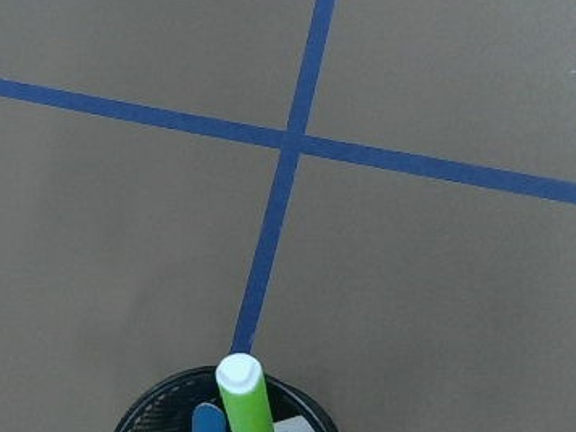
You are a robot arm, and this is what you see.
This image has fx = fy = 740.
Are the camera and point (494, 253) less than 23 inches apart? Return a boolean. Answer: true
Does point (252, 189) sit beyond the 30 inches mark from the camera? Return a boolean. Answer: false
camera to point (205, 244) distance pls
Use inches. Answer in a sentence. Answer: The depth is 14.9 inches.
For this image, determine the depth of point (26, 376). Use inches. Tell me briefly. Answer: Around 14.7 inches.
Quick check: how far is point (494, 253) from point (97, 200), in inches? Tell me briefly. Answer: Looks like 7.9 inches.
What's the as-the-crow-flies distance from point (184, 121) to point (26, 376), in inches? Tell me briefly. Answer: 6.2 inches
